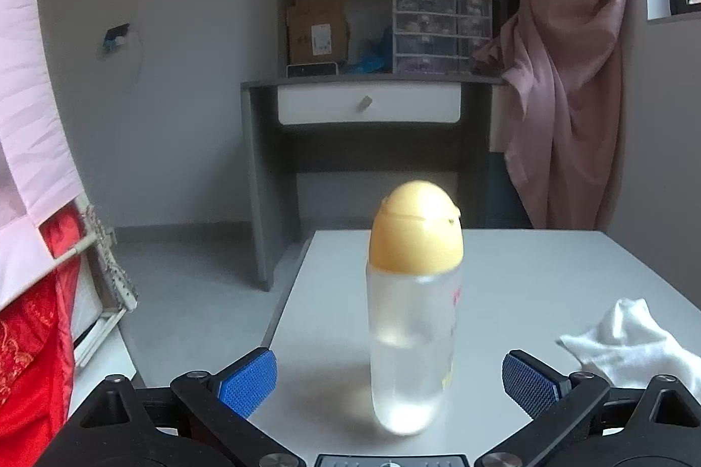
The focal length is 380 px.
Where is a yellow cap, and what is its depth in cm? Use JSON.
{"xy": [417, 237], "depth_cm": 16.3}
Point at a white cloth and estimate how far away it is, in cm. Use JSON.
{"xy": [627, 349], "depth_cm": 22.7}
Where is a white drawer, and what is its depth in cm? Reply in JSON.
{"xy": [417, 101], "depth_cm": 105.0}
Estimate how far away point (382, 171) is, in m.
1.667
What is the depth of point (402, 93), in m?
1.040
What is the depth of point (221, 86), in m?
1.472
